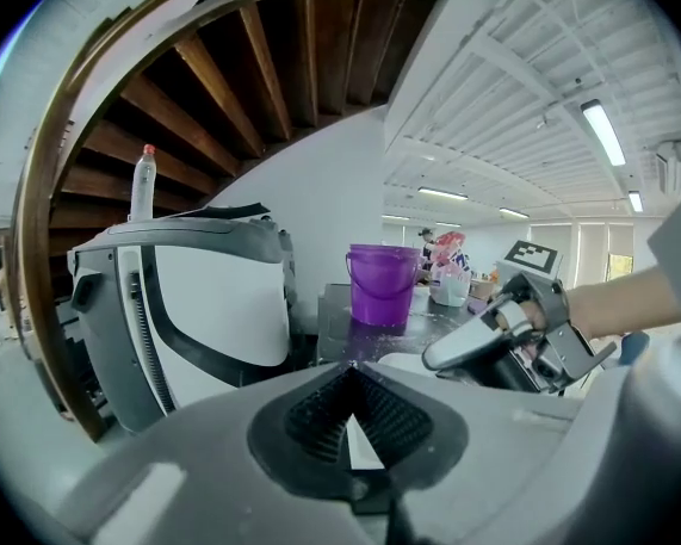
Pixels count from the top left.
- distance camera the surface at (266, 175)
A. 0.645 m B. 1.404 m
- B.
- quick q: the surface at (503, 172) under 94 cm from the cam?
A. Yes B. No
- B.
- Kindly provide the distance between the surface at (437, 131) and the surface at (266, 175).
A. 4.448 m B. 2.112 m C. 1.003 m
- B.
